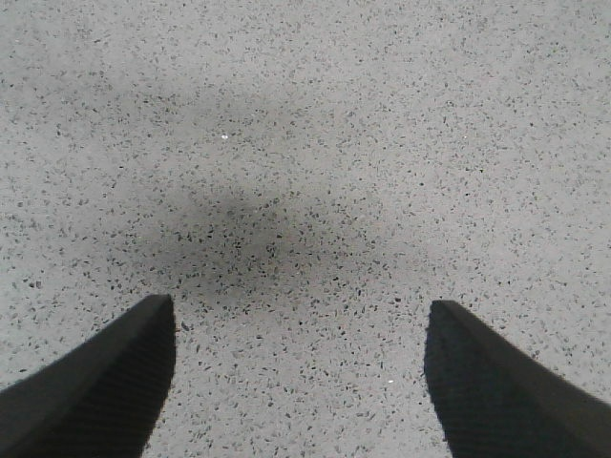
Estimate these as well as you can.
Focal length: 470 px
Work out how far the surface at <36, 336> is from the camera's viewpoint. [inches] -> 9.8 inches
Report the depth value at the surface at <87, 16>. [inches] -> 12.5 inches
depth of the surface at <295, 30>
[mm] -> 326 millimeters
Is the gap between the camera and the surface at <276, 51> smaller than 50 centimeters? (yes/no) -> yes
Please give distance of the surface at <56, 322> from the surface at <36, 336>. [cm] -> 1.1 centimeters
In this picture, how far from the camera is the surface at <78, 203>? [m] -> 0.273 meters
